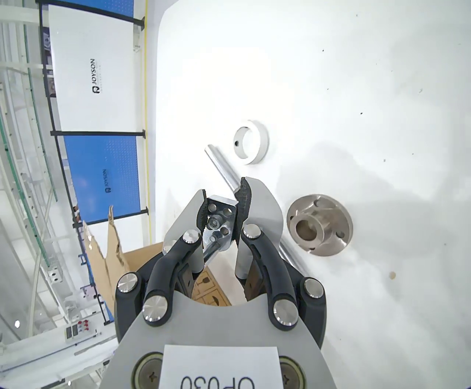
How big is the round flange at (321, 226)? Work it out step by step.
Actual size ≈ 5.6 cm
Edge pixels: (295, 200), (343, 248)
Size in the image = √((343 - 295)² + (248 - 200)²) = 68 px
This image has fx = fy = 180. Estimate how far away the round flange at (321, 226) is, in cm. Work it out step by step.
Depth = focal length × actual size / size in the image = 180 × 5.6 / 68 = 14.8 cm
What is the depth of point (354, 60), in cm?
11.8
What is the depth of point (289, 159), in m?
0.174
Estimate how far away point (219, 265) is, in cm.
31.6
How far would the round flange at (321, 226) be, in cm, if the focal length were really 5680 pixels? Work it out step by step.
Depth = focal length × actual size / size in the image = 5680 × 5.6 / 68 = 467.8 cm
